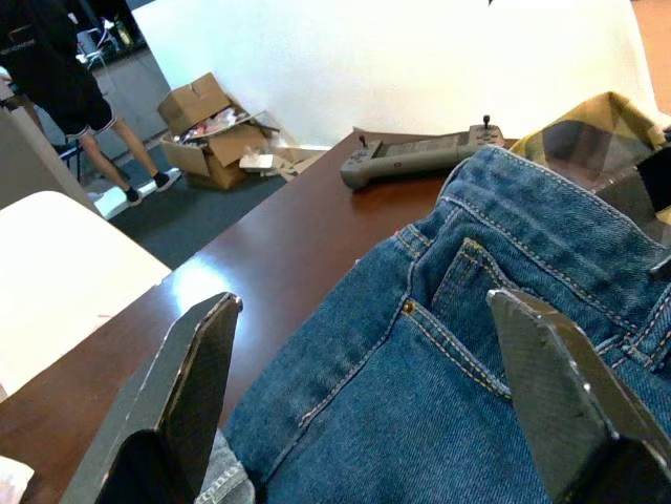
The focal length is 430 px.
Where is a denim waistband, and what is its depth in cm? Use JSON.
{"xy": [571, 233], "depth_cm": 20.8}
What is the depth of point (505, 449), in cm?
17.2
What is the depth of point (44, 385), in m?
0.467
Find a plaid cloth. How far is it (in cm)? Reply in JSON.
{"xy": [604, 137], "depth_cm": 36.7}
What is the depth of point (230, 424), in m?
0.250
